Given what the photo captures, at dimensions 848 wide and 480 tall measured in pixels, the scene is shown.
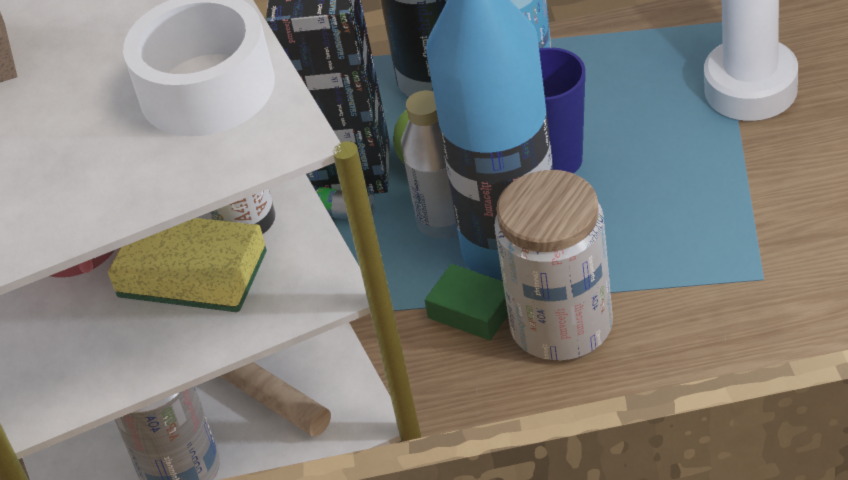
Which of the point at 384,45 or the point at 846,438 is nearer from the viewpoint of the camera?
the point at 846,438

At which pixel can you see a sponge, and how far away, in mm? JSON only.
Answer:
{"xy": [191, 265], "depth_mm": 1366}

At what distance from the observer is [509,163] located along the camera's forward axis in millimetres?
1472

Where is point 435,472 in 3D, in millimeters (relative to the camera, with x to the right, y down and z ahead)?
(6, 130, 1024)

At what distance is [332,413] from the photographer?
149.0 cm

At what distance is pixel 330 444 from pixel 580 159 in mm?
369

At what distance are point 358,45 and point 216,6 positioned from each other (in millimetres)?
270

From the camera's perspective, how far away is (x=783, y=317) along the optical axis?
1507mm

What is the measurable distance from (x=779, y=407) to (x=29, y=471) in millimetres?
703

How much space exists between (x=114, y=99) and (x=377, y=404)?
348mm

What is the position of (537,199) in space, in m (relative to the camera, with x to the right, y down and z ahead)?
(0.089, -0.032, 1.431)

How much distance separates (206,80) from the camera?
1.237 meters

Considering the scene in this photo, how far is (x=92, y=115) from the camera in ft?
4.272

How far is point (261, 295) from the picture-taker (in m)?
1.375

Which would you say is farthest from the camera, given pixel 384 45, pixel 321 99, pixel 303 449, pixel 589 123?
pixel 384 45

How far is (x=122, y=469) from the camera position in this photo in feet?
4.854

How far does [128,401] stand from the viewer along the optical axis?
1321 millimetres

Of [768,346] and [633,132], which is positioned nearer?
[768,346]
